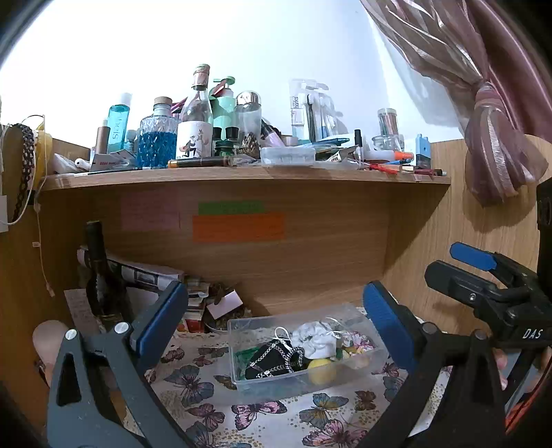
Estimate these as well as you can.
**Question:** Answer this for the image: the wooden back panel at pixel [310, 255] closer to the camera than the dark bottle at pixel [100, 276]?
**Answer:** No

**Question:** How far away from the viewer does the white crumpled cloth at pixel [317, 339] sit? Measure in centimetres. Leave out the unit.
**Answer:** 29.8

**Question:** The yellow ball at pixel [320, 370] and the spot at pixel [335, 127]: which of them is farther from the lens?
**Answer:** spot at pixel [335, 127]

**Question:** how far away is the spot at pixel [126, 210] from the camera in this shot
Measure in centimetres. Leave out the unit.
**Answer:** 39.3

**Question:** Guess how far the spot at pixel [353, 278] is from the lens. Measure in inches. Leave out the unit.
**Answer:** 22.2

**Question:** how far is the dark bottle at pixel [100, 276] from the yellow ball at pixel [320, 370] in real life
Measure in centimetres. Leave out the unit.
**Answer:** 34.1

